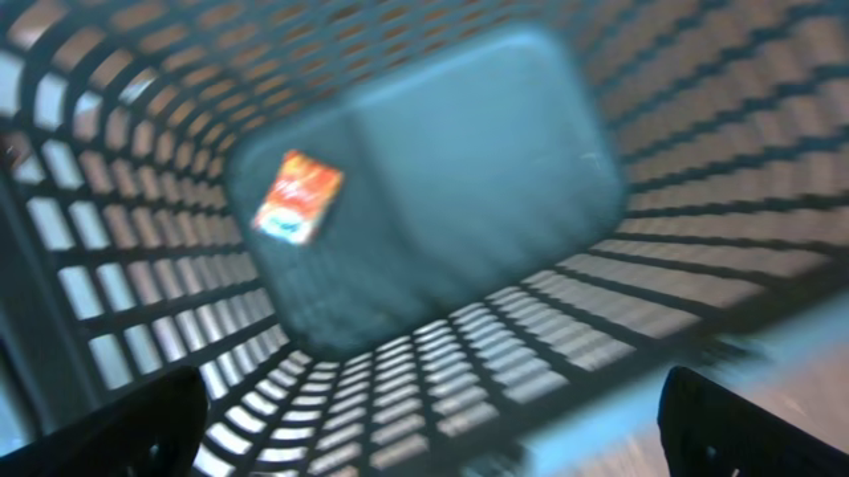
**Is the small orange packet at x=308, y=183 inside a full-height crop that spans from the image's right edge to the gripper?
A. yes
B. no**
B

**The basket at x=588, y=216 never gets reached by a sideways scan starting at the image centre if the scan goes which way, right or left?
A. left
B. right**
A

